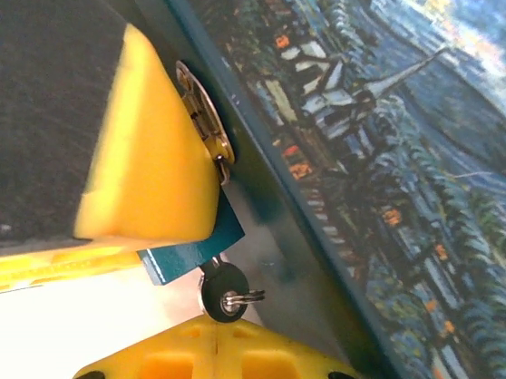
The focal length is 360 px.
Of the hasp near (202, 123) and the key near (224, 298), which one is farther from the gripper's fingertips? The hasp
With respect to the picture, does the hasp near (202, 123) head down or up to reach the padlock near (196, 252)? Down
